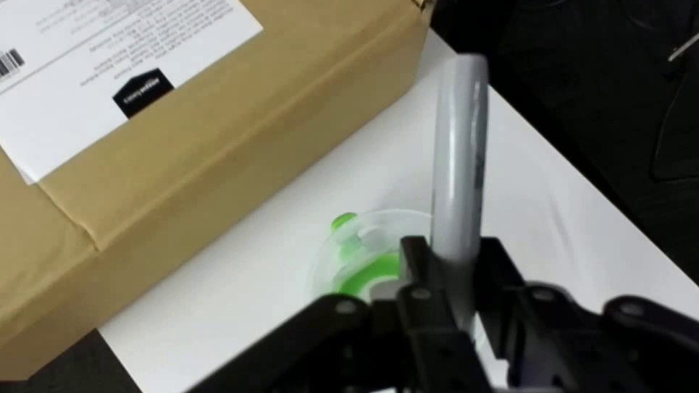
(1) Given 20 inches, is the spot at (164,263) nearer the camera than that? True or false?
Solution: True.
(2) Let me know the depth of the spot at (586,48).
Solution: About 44.6 inches.
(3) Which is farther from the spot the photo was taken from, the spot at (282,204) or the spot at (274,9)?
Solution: The more distant is the spot at (282,204).
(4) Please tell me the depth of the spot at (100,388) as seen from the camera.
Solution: I'd say 35.7 inches.
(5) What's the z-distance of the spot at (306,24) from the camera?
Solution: Around 11.2 inches.
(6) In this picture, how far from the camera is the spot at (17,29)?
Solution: 11.0 inches from the camera.
